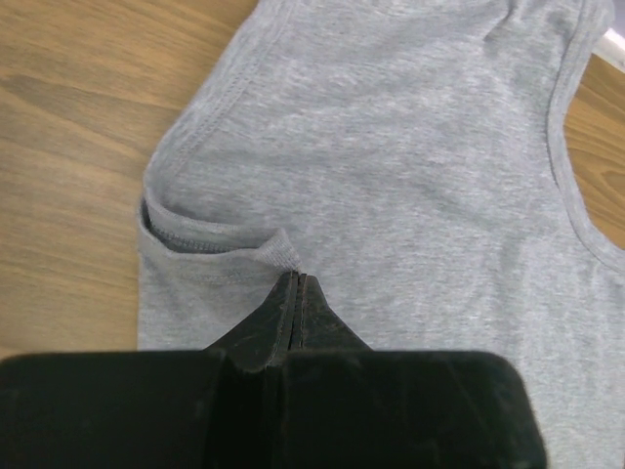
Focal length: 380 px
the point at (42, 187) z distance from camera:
16.4 centimetres
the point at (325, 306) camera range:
10.6 centimetres
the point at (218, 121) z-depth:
17.0 centimetres
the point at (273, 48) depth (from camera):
17.1 centimetres
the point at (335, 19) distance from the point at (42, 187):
15.6 centimetres
